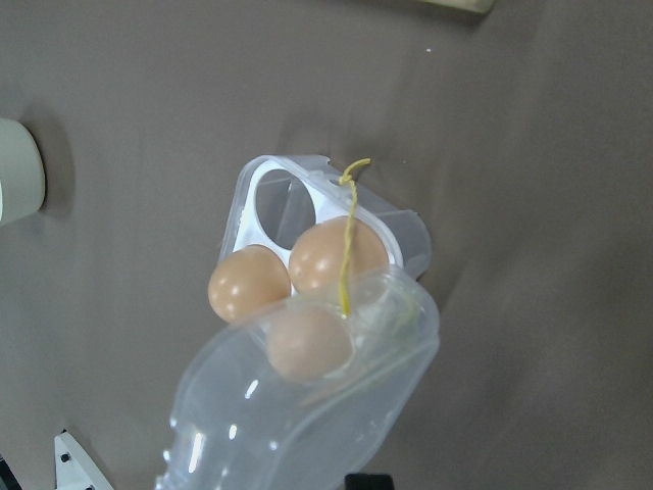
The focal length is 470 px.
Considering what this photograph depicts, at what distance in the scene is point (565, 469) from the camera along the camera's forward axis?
21.0 centimetres

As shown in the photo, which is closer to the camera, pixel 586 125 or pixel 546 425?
pixel 586 125

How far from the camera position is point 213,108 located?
302 millimetres

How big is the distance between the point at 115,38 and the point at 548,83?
0.312 metres

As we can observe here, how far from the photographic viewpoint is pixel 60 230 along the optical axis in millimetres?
493

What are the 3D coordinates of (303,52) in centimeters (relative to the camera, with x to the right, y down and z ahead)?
(-1.3, -10.0, 24.8)

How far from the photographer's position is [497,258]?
207 millimetres

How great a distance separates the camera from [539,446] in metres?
0.215

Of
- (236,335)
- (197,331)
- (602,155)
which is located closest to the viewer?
(236,335)

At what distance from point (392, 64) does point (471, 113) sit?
4.5 centimetres

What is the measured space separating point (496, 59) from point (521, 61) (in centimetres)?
1.0

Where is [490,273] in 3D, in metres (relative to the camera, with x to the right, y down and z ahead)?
(0.073, 0.013, 0.211)

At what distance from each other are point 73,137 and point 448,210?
366 millimetres

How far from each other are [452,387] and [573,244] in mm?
94

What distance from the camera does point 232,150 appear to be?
0.300 meters

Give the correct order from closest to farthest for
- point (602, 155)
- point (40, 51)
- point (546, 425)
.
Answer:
1. point (602, 155)
2. point (546, 425)
3. point (40, 51)

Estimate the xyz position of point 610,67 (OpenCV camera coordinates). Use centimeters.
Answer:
(10.0, -6.2, 16.6)

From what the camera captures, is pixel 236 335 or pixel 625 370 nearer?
pixel 236 335

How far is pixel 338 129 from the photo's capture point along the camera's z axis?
24.5 centimetres

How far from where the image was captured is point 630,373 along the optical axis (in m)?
0.184

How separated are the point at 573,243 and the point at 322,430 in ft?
0.405

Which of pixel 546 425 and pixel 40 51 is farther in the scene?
pixel 40 51

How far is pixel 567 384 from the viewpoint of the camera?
7.91 inches
